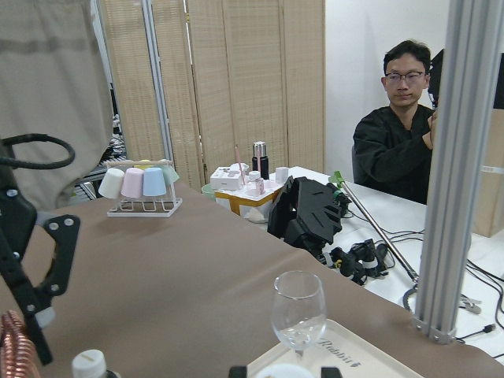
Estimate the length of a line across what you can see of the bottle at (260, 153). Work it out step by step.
Real size ≈ 12.6 cm
Opposite edges: (260, 141), (260, 172)
Size in pixels = 172 - 141 = 31 px
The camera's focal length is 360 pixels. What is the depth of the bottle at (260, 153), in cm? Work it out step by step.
Depth = focal length * real size / size in pixels = 360 * 12.6 / 31 = 146.3 cm
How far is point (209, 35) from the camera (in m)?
2.016
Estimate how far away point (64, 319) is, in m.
0.761
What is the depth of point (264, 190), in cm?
134.0
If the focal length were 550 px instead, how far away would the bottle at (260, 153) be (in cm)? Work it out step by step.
Depth = focal length * real size / size in pixels = 550 * 12.6 / 31 = 223.5 cm
